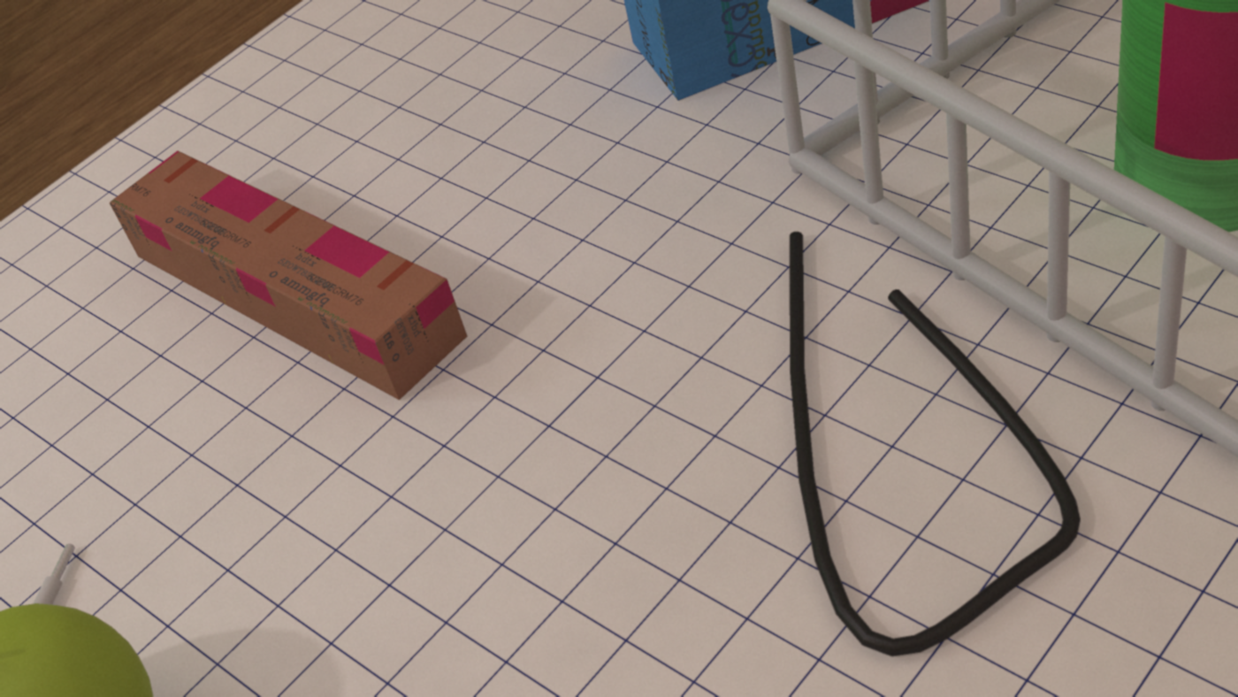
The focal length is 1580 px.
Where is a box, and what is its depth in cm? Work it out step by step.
Position in the image: (293, 272)
Opposite edges: (259, 322), (317, 217)
Span in the image = √((317 − 259)² + (322 − 217)²) = 120 px
Actual span ≈ 5.6 cm
Distance from the camera = focal length × actual span ÷ span in the image = 1580 × 5.6 ÷ 120 = 73.7 cm
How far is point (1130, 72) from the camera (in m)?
0.642
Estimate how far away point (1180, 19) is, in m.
0.601
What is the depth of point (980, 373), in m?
0.629
